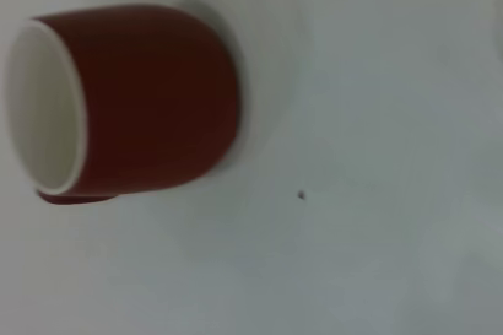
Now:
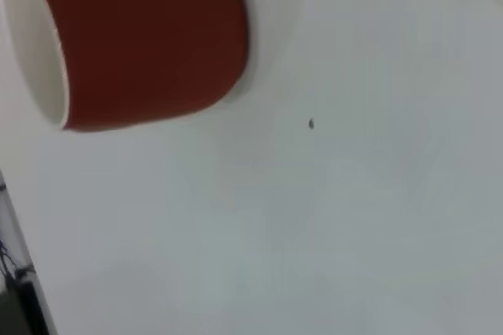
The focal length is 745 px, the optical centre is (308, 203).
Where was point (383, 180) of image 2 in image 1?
[377, 241]
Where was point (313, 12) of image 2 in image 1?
[313, 93]
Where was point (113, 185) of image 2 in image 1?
[50, 268]
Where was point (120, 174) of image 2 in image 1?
[62, 256]
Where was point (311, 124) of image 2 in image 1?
[300, 195]
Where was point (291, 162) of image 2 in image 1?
[277, 230]
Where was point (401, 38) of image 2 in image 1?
[404, 114]
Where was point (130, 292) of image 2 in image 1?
out of view
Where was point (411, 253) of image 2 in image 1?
[403, 306]
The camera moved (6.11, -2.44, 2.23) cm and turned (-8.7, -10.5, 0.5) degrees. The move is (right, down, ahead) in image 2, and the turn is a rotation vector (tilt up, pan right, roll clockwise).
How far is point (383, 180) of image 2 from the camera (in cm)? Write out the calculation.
Match in image 1: (377, 241)
Lens distortion: small
Corrected for the turn = (377, 241) rotated by (8.7, 10.5, -0.5) degrees = (519, 125)
Parallax in x = 519 − 383 = 136 px
Pixels from centre = 519 − 308 = 211 px
Depth = (focal length × move right − pixels from centre × move ahead) / parallax = (745 × 6.11 − 211 × 2.23) / 136 = (4551.95 − 470.53) / 136 = 4081.42 / 136 = 30.0 cm
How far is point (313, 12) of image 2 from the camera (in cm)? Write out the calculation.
Match in image 1: (313, 93)
Lens distortion: small
Corrected for the turn = (313, 93) rotated by (8.7, 10.5, -0.5) degrees = (453, -30)
Parallax in x = 453 − 313 = 140 px
Pixels from centre = 453 − 308 = 145 px
Depth = (focal length × move right − pixels from centre × move ahead) / parallax = (745 × 6.11 − 145 × 2.23) / 140 = (4551.95 − 323.35) / 140 = 4228.6 / 140 = 30.2 cm
